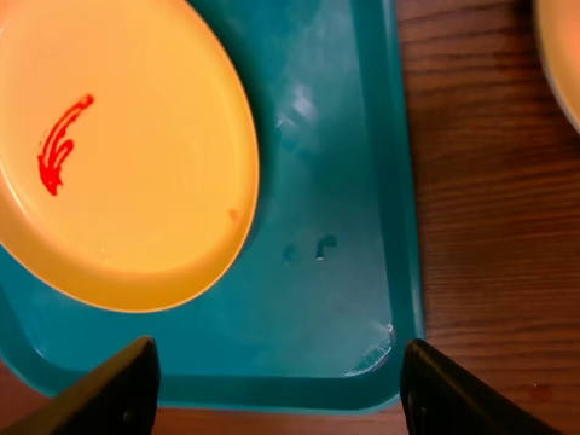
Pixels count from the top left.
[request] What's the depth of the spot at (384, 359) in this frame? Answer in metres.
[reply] 0.225
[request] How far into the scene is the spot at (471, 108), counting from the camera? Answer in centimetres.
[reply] 17.2
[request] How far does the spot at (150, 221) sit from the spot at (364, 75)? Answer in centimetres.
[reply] 14.1
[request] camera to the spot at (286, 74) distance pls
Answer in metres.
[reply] 0.182
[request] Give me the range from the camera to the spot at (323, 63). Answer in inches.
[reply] 7.0
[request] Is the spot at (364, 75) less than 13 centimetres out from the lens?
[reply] nope
